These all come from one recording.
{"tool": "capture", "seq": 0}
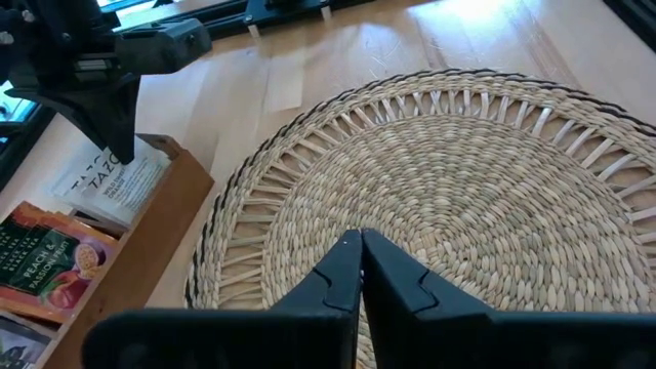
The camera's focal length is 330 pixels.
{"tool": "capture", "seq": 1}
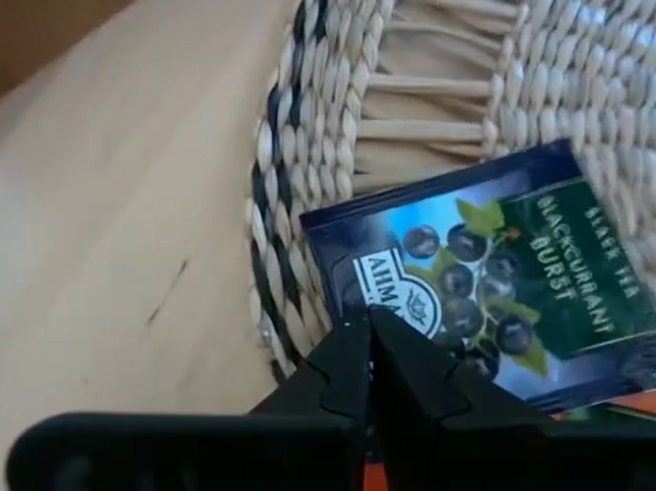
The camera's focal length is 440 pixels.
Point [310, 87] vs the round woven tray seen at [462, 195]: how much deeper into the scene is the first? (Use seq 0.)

13.4 centimetres

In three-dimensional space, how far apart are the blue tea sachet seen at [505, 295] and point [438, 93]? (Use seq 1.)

6.5 centimetres

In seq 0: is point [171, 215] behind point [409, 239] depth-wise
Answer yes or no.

yes

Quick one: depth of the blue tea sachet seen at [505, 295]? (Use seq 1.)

10.6 centimetres

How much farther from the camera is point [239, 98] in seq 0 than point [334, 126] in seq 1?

27.9 centimetres

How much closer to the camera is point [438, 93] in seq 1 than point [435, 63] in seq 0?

21.6 centimetres

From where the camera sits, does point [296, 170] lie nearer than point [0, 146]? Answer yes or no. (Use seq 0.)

yes

